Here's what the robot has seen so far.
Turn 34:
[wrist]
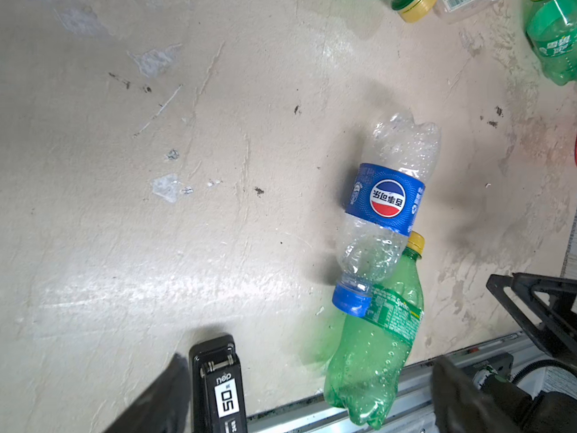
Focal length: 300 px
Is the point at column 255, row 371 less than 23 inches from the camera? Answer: yes
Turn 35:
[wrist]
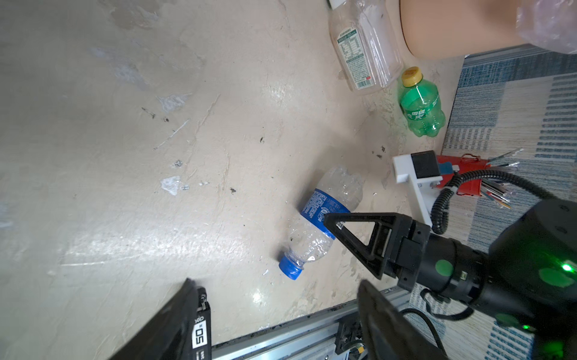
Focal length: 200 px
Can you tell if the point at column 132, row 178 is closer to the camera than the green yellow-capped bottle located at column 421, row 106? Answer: yes
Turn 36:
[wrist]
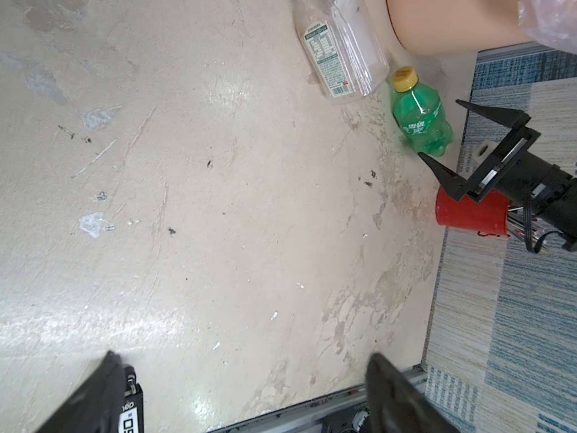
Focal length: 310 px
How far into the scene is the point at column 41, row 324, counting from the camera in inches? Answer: 7 inches
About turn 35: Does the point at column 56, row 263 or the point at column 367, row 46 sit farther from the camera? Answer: the point at column 367, row 46
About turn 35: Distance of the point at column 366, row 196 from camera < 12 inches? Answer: no
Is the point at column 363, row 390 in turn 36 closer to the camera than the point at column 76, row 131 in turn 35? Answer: no
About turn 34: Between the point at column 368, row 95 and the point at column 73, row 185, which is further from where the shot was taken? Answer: the point at column 368, row 95
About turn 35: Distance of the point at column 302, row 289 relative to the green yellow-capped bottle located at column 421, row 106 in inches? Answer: 15 inches
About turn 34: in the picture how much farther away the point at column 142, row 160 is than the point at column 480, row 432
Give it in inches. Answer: 5 inches
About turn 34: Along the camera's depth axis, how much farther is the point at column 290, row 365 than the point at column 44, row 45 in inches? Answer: 5 inches
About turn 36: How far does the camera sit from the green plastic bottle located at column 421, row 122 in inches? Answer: 19 inches
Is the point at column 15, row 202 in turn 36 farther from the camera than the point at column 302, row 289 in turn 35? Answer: no
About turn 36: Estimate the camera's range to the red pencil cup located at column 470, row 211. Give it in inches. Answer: 26 inches
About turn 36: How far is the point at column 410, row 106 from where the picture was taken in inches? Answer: 18 inches
